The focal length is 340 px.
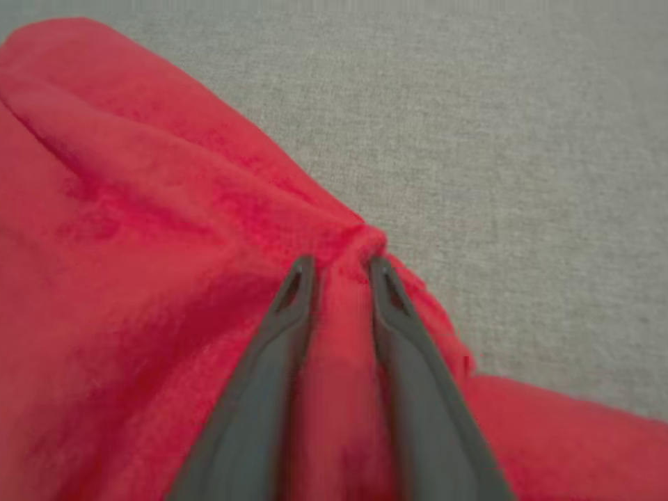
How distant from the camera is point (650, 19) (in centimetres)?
16.7

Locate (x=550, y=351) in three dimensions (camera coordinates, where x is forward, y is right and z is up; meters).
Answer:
(0.094, 0.062, -0.029)

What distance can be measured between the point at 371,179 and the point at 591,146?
8.7 centimetres

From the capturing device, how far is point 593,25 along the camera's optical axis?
0.162m

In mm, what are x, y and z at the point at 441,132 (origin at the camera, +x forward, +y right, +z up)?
(128, 41, 45)

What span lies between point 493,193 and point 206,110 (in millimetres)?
104

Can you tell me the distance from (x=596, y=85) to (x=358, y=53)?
0.348 ft

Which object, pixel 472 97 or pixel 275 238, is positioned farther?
pixel 472 97

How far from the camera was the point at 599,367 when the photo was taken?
0.302ft

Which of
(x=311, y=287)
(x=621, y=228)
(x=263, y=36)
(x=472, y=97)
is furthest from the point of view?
(x=263, y=36)

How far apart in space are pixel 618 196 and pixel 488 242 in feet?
0.178

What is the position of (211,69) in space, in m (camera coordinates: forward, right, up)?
(0.148, -0.054, 0.080)

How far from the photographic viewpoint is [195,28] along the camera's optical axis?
0.538 feet

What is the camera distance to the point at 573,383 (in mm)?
91

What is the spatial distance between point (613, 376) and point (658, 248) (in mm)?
49

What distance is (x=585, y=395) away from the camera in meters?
0.089

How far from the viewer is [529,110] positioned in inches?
5.22

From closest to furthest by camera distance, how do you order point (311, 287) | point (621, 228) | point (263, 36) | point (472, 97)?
point (311, 287), point (621, 228), point (472, 97), point (263, 36)

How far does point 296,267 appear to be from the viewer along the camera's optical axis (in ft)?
0.299

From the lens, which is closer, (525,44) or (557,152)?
(557,152)

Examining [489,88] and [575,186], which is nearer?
[575,186]

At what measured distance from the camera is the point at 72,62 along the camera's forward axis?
0.402 feet
